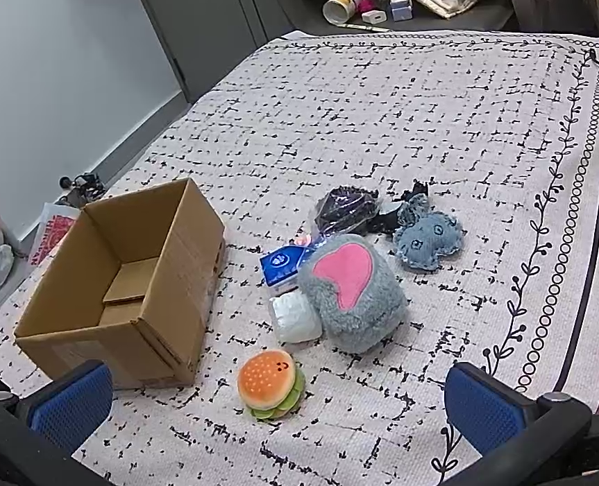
When the burger plush near (273, 384) and the small blue plush near (429, 237) are compared by distance to the camera, the closer is the burger plush.
In camera coordinates, the blue tissue pack near (281, 266) has a depth of 500 millimeters.
Of the dark pouch near (349, 206) and the spot at (37, 193), nearest the camera position is the dark pouch near (349, 206).
The spot at (287, 384) lies at roughly 394 millimeters from the camera.
Along the camera's viewing axis, the white soft ball near (297, 318) is 438 millimeters out.
